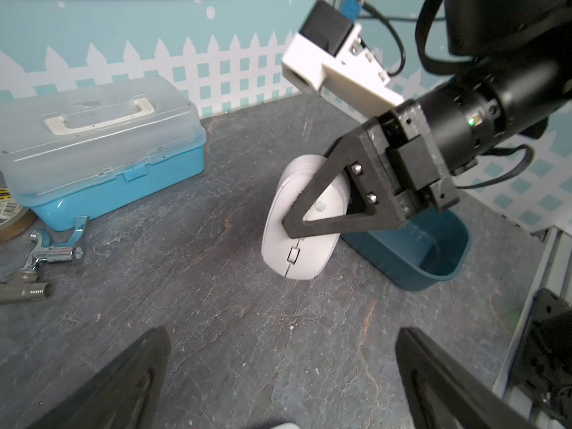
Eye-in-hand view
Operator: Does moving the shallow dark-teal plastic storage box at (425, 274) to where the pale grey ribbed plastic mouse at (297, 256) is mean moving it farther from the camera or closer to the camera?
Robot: closer
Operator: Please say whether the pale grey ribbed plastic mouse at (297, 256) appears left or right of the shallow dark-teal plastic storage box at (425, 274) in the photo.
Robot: left
